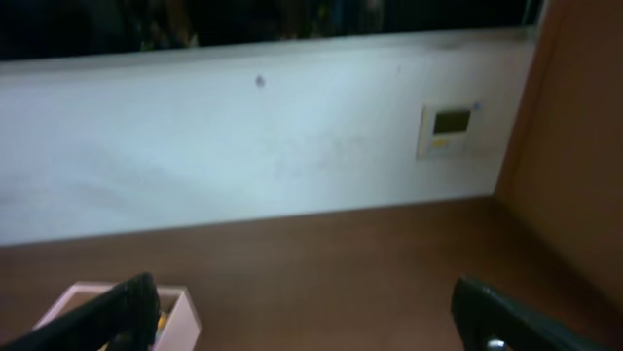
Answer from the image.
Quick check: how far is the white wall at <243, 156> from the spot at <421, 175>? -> 42.1 cm.
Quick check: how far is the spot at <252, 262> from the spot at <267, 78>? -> 37.3 cm.
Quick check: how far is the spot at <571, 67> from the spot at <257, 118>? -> 60.0 cm.
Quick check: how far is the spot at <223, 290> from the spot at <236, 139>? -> 30.0 cm.
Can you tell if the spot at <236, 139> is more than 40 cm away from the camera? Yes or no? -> Yes.
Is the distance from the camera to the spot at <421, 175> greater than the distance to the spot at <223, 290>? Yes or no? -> Yes.
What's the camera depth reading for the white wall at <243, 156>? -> 68.8 cm.
